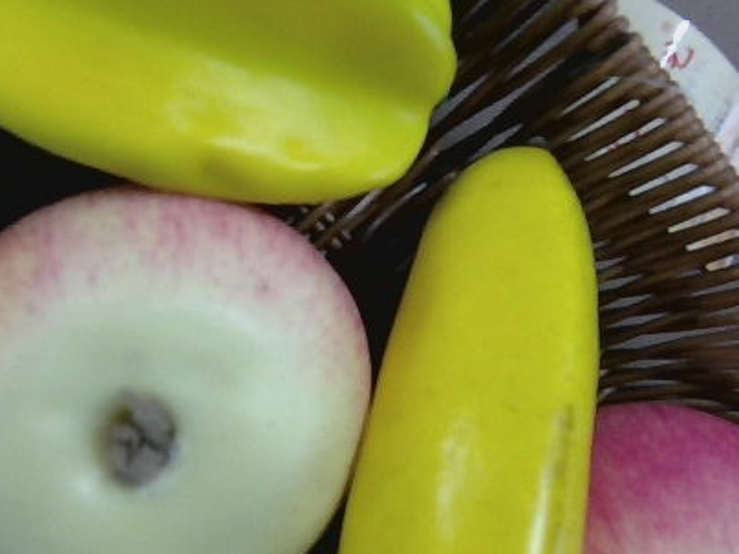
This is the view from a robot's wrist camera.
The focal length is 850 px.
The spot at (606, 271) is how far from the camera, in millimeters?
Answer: about 208 mm
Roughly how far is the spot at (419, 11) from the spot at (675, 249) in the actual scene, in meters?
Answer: about 0.091 m
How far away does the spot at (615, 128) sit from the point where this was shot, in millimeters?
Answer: about 184 mm
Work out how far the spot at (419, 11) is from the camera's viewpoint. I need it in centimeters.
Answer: about 14.2 cm
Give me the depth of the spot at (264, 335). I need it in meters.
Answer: about 0.131 m
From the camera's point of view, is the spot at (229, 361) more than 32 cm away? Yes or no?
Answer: no
